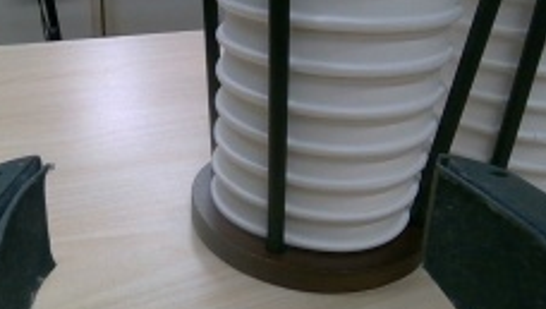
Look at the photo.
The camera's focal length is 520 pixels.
Input: What's the camera's distance to the surface at column 247, row 307?
Output: Around 0.191 m.
Input: What's the camera's distance to the surface at column 302, row 44?
Output: Around 0.171 m.
Input: What's the camera's distance to the surface at column 444, row 49?
Output: Around 0.188 m.
Input: What's the camera's distance to the surface at column 437, row 293?
Output: Around 0.212 m.
Input: What's the camera's distance to the surface at column 504, row 25?
Output: Around 0.221 m.
Input: What's the camera's distance to the surface at column 499, row 22?
Output: Around 0.222 m.
Input: Could you tell me how far apart the surface at column 437, row 293 and the surface at column 444, row 49 really are?
Output: Around 0.092 m.
